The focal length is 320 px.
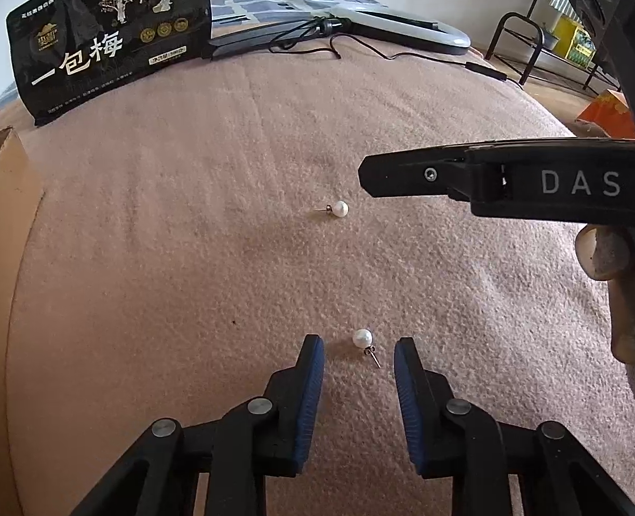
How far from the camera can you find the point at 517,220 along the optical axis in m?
0.190

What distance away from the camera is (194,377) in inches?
4.80

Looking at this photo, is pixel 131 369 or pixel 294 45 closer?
pixel 131 369

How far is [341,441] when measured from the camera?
112 mm

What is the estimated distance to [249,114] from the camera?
0.232m

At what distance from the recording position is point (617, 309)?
0.079m

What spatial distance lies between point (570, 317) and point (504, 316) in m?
0.058

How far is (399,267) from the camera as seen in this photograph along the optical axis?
0.161 meters

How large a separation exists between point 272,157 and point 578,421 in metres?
0.247

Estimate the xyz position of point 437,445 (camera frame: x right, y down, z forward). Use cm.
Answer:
(2.6, 4.2, 5.9)

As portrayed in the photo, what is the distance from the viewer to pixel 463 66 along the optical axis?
372mm

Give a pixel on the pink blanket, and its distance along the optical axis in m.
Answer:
[200,249], 0.158 m

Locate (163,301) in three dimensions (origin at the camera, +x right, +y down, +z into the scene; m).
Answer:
(-0.074, 0.020, 0.139)

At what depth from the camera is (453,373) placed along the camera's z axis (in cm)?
13.1

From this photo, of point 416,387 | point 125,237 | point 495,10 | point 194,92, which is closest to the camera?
point 416,387

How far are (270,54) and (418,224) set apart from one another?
0.917 ft

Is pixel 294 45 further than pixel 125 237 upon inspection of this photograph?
Yes

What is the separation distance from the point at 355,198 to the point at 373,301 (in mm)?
68
